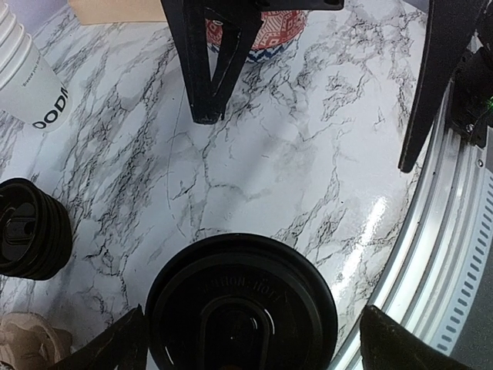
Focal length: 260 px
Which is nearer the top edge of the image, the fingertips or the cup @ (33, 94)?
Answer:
The cup @ (33, 94) is closer to the top edge than the fingertips.
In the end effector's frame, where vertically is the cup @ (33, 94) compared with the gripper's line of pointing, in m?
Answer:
About 0.10 metres up.
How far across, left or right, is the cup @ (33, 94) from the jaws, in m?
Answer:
0.24 metres left or so.
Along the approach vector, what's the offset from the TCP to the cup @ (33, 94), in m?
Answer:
Roughly 0.16 metres ahead of the tips.
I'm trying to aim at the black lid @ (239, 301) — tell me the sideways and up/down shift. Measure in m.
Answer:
Roughly 0.01 metres left and 0.01 metres up.
